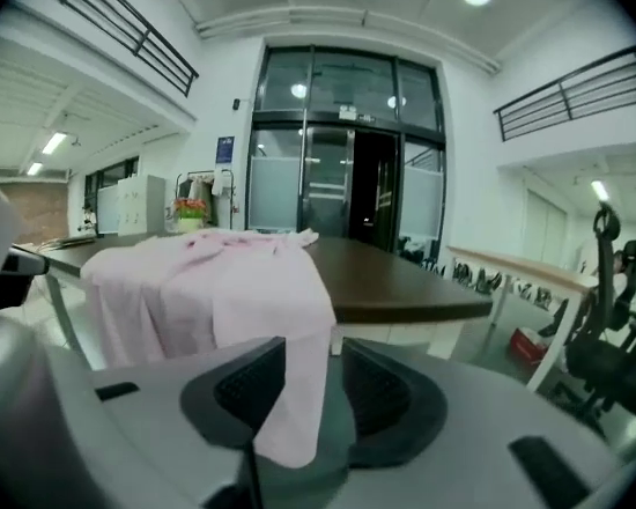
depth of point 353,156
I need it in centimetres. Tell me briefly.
Point 353,156 is at a depth of 264.9 centimetres.

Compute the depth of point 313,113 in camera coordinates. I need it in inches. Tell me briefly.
The camera is separated from point 313,113 by 96.8 inches.

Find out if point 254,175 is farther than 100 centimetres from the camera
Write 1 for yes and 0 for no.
1

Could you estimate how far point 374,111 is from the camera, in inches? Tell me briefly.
Point 374,111 appears at a camera distance of 101.0 inches.

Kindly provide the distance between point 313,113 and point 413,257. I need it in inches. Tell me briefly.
The direct distance between point 313,113 and point 413,257 works out to 121.5 inches.

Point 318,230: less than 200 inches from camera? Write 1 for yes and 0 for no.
1

